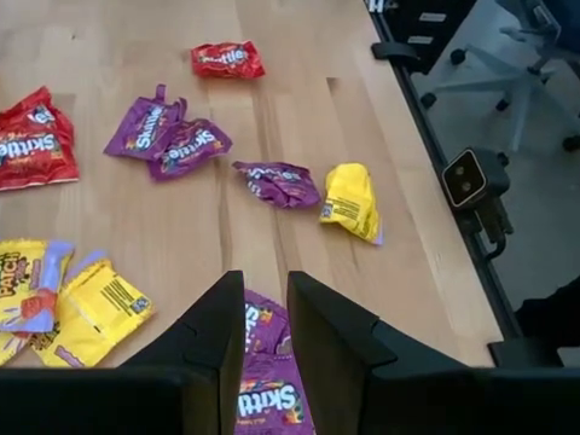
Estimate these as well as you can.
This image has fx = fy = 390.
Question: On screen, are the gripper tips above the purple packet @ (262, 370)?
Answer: Yes.

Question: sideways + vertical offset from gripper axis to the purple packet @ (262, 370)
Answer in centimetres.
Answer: Right 0.8 cm; down 13.9 cm.

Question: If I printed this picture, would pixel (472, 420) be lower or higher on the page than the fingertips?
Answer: Lower.

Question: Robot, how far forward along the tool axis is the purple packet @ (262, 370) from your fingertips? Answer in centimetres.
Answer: Approximately 12.9 cm.

